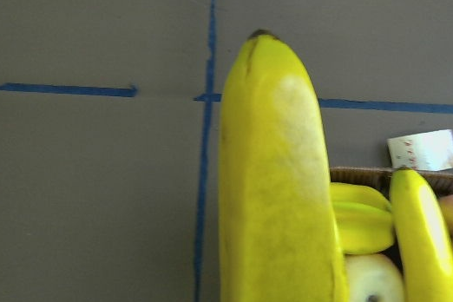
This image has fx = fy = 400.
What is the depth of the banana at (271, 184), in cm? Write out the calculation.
Actual size ≈ 3.6 cm
Endpoints: (218, 185), (328, 184)
Size in pixels = √((328 − 218)² + (185 − 184)²) = 110 px
Distance from the camera = focal length × actual size / size in pixels = 400 × 3.6 / 110 = 13.1 cm
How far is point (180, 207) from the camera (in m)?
0.464
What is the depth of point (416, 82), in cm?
45.5
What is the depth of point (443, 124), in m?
0.448
